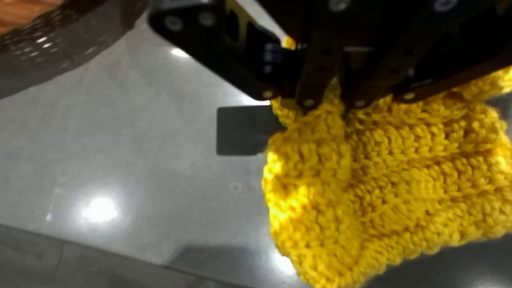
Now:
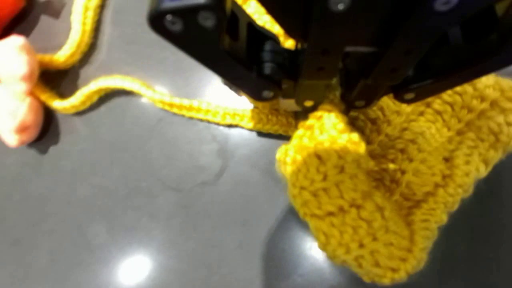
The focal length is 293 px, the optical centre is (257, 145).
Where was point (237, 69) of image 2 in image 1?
on the gripper
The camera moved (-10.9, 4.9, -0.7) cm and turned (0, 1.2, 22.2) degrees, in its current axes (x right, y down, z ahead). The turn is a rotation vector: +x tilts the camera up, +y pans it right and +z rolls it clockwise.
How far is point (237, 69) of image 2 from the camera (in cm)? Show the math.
Same point in image 1: it moves with the camera, so can't triangulate
Depth ~ 9.8 cm
